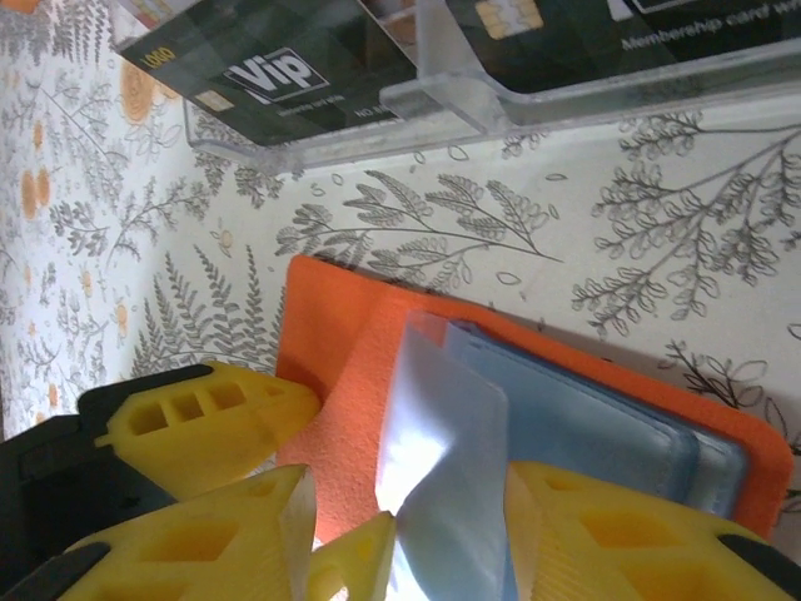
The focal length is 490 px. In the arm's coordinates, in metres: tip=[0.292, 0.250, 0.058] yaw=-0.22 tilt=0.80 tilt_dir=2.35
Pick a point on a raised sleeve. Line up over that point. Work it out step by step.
Raised sleeve: at (444, 438)
Where the gripper would land: (499, 441)
Error right in the picture ≈ -0.017 m
Error up in the picture ≈ -0.003 m
Picture right, in the arm's axes = (cos(yaw), sin(yaw)) = (cos(-0.22), sin(-0.22)) = (0.976, -0.218)
Picture up, in the arm's axes = (-sin(yaw), cos(yaw)) = (0.218, 0.976)
Move = error right × picture right + error up × picture up = -0.017 × (0.976, -0.218) + (-0.003) × (0.218, 0.976) = (-0.017, 0.001) m
Target = tip + move = (0.292, 0.250) + (-0.017, 0.001) = (0.275, 0.251) m
Distance to move = √((-0.017)² + 0.001²) = 0.017 m
Lined up to begin with (within 0.02 m)? 0.017 < 0.02, so yes
